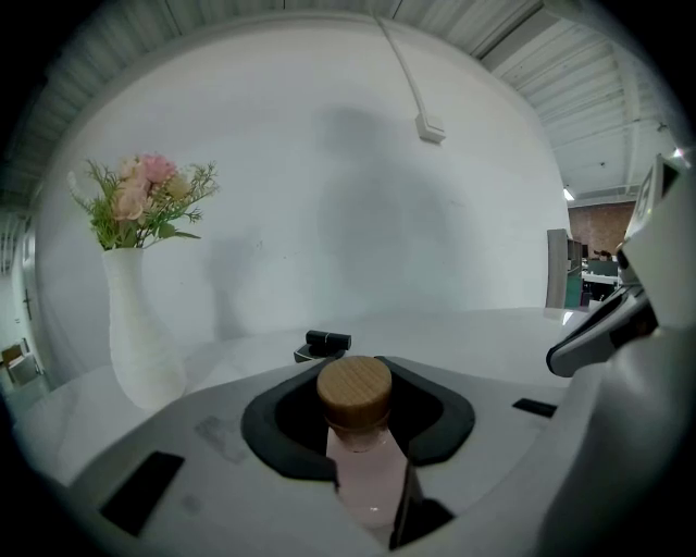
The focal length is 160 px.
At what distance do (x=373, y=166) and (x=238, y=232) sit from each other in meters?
0.382

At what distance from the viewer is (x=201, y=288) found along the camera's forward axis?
1.069 ft

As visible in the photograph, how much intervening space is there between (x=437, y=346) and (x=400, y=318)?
15.7 cm

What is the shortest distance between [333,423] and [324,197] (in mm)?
414

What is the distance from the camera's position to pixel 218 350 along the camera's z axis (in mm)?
266

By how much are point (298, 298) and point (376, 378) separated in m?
0.336

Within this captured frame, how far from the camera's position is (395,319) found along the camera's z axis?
15.84 inches

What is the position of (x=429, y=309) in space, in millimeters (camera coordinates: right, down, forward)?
(230, 95, 454)

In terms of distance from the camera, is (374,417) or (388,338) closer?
(374,417)

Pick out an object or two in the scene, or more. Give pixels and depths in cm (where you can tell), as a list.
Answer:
- pale pink bottle [370,472]
- round cork lid [355,390]: 7.0 cm

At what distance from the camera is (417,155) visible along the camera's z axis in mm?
415

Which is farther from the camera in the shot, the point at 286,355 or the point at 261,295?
the point at 261,295

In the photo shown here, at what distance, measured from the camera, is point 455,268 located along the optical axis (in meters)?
0.466

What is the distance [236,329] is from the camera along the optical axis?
1.153ft

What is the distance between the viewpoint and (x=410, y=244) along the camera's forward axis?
429 mm

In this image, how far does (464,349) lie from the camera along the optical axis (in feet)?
0.749

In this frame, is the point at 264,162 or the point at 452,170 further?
the point at 452,170

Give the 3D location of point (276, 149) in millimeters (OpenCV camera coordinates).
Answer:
(-190, -327, 336)
